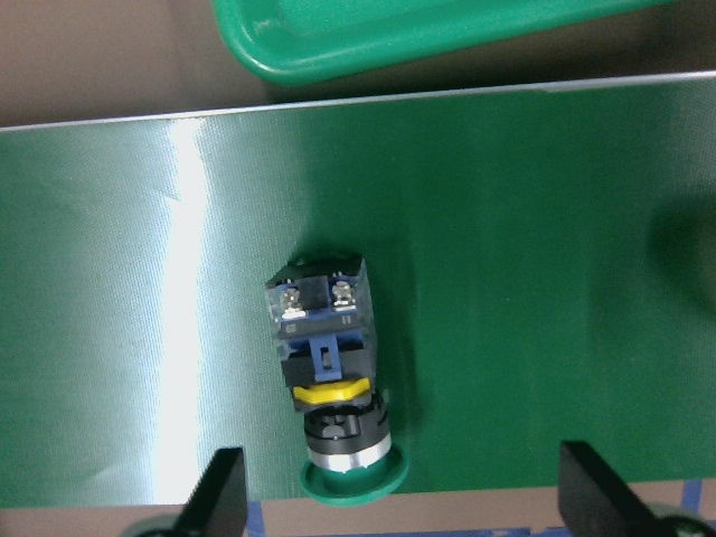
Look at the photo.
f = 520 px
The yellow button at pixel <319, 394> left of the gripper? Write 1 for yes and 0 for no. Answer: 1
